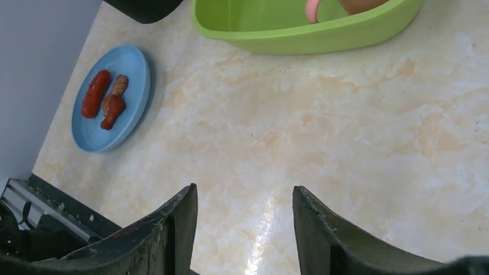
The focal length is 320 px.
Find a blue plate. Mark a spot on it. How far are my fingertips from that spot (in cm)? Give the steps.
Where the fingertips would meet: pixel (244, 191), depth ≈ 14.9 cm
Blue plate: pixel (123, 61), depth ≈ 57.0 cm
Ahead = object depth - fingertip depth = 57.0 - 14.9 = 42.1 cm
Right of the fingertips ≈ -22.9 cm
Down from the fingertips ≈ -17.6 cm
Total distance = sqrt(ahead^2 + right^2 + down^2) = sqrt(42.1^2 + (-22.9)^2 + (-17.6)^2) = 51.1 cm
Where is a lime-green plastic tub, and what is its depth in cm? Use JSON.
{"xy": [247, 13], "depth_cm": 44.6}
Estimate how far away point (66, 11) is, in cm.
72.7
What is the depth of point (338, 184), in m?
0.319
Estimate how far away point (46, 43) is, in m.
0.707
